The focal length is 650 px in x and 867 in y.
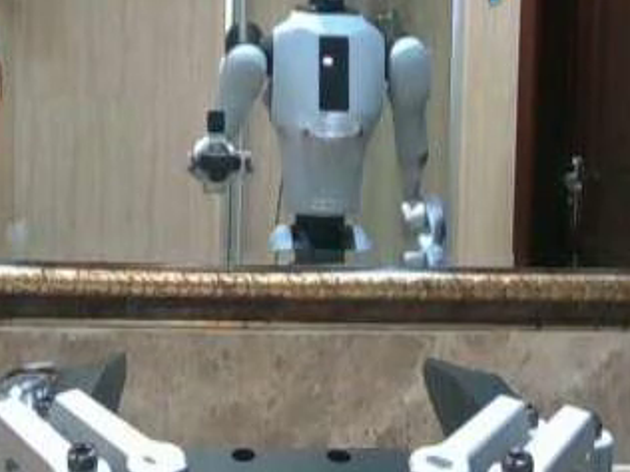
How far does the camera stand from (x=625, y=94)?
40.27 inches

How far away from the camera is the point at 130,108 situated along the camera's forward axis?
1.556 metres

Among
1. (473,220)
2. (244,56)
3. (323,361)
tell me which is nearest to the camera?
(323,361)

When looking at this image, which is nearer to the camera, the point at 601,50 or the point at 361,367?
the point at 361,367

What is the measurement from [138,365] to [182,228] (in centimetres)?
111.9

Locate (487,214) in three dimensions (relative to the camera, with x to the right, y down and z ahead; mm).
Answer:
(341, -34, 1330)

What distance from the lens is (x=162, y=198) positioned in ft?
5.144

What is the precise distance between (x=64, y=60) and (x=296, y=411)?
124.8 cm

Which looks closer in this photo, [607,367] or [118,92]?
[607,367]

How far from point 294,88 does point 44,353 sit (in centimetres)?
56.0

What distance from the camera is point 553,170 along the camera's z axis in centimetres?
116.9

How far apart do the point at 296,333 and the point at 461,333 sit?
0.429 ft

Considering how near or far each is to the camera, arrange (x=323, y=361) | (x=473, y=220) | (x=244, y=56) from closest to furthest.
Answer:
1. (x=323, y=361)
2. (x=244, y=56)
3. (x=473, y=220)

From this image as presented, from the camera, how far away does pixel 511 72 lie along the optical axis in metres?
1.249

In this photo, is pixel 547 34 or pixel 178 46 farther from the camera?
pixel 178 46

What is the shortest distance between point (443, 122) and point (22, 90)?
99.9cm

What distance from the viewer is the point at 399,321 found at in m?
0.524

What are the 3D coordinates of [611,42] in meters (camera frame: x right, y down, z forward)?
(0.464, -0.230, 1.053)

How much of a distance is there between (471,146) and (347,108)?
0.510m

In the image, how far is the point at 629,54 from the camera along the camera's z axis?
1007 mm

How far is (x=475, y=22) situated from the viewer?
1365mm

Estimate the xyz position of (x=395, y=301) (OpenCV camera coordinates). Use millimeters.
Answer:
(63, 38, 519)

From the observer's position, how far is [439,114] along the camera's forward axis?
60.72 inches
